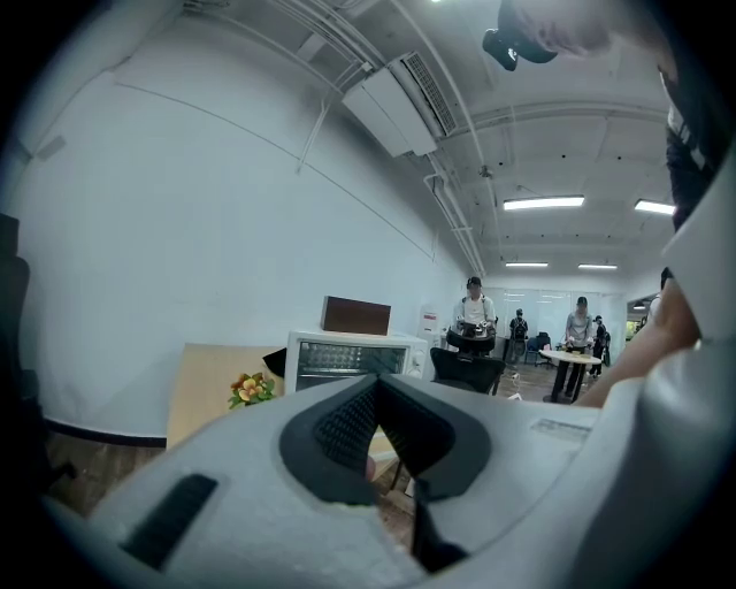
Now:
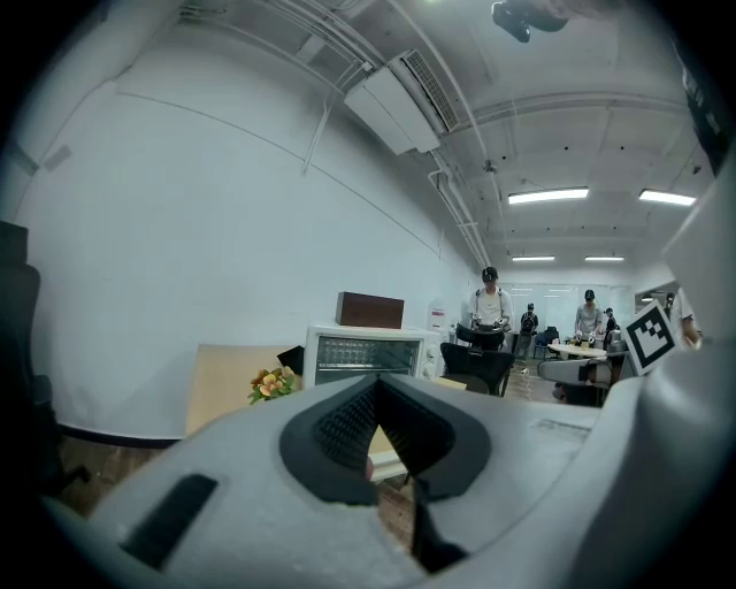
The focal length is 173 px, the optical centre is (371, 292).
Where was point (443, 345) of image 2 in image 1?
[433, 350]
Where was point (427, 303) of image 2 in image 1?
[418, 306]
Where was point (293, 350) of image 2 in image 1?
[280, 352]
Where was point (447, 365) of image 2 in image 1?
[437, 370]
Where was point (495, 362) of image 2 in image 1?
[485, 368]
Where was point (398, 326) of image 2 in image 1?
[384, 332]
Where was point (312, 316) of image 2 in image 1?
[297, 320]
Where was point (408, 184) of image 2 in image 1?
[404, 187]
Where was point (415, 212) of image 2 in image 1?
[410, 215]
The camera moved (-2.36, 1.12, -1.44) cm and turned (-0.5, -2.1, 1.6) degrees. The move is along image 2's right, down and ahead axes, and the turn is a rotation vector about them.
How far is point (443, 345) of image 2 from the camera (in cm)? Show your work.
Match in image 1: (433, 350)
Lens distortion: small
Corrected for the turn = (433, 350) rotated by (0.5, 2.1, -1.6) degrees = (442, 347)
Disparity in y = 347 - 345 = 2 px, too small to triangulate
Depth by eye ~ 118.2 cm
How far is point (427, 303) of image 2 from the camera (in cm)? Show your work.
Match in image 1: (418, 306)
Lens distortion: small
Corrected for the turn = (418, 306) rotated by (0.5, 2.1, -1.6) degrees = (425, 303)
Disparity in x = 425 - 427 = -2 px, too small to triangulate
Depth by eye ~ 262.7 cm
